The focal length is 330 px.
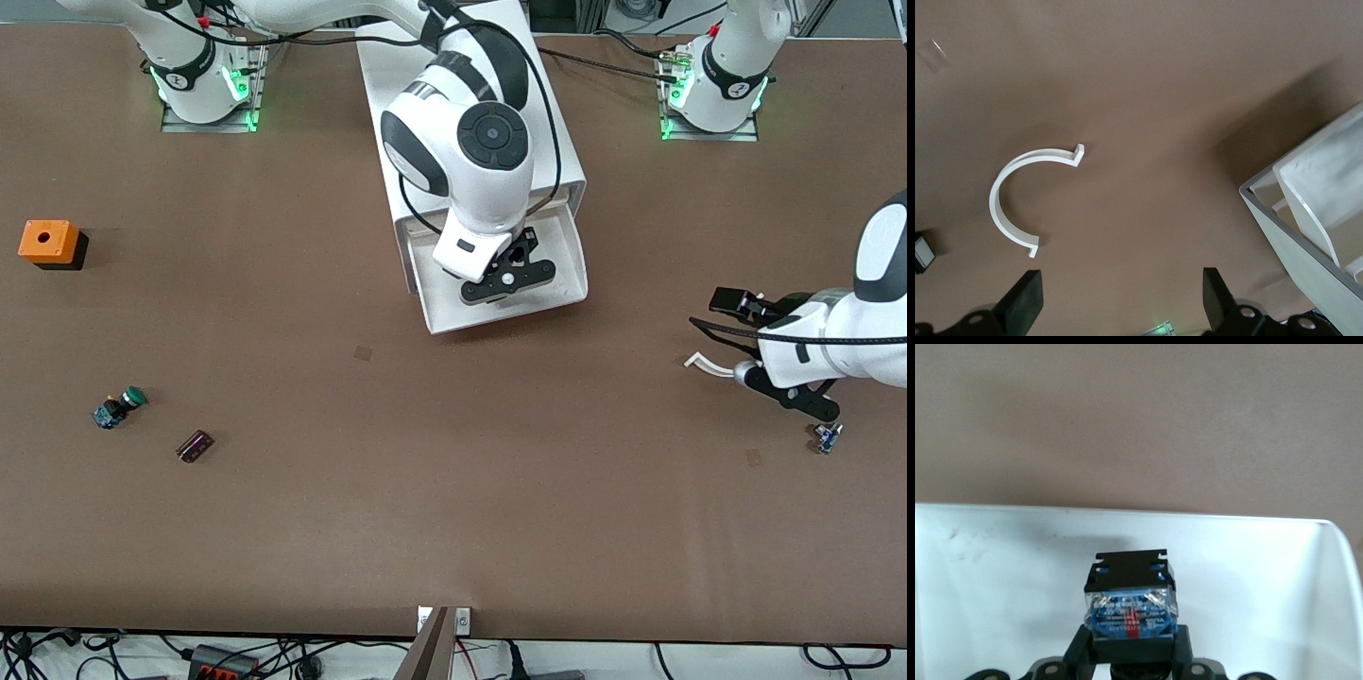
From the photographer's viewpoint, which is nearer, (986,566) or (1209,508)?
(986,566)

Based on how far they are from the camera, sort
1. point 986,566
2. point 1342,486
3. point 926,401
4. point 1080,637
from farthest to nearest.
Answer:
point 926,401
point 1342,486
point 986,566
point 1080,637

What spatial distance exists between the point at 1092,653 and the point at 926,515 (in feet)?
0.692

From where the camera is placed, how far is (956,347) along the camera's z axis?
33.2 centimetres

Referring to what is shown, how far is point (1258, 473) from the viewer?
32.2 centimetres

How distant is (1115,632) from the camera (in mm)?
134

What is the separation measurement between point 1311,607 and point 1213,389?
0.223 m

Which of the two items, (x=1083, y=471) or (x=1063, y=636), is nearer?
(x=1063, y=636)

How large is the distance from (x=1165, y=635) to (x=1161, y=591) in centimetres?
2.0

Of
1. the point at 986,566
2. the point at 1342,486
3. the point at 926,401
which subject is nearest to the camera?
the point at 986,566

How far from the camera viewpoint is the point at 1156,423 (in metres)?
0.325

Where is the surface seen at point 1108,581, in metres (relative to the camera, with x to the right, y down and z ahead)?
(-0.013, 0.029, 0.137)

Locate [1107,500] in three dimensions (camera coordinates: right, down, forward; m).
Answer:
(-0.032, -0.012, 0.340)

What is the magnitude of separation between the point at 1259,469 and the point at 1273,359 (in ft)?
0.339

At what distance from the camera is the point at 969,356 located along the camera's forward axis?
1.090ft

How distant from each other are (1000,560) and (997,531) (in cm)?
2.6

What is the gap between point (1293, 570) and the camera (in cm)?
27.7

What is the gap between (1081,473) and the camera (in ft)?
1.113

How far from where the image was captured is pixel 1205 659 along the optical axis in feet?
0.412

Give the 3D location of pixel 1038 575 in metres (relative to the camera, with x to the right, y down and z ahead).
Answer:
(-0.086, 0.055, 0.287)

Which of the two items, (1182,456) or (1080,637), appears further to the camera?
(1182,456)

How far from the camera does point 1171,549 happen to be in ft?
0.902
